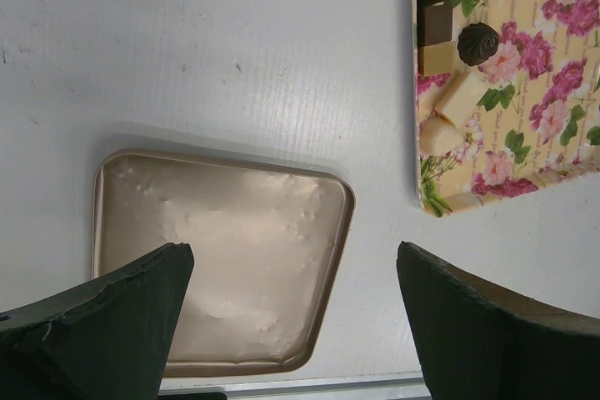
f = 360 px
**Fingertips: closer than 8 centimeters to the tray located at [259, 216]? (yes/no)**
no

